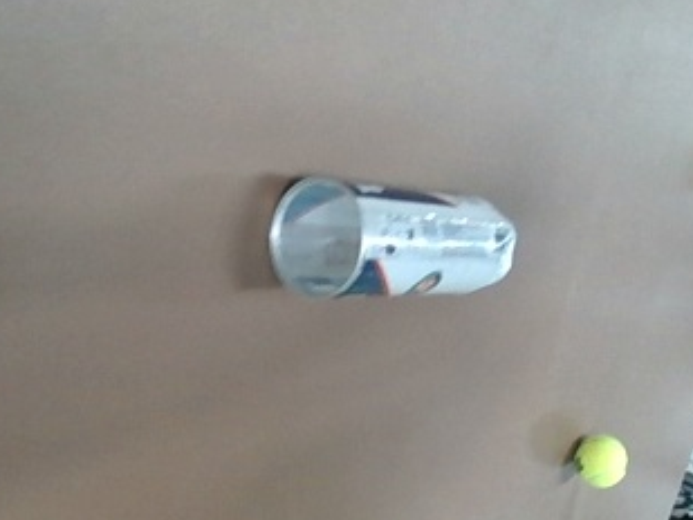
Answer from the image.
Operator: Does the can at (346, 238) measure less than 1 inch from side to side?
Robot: No.
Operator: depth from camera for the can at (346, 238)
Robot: 21.3 inches.
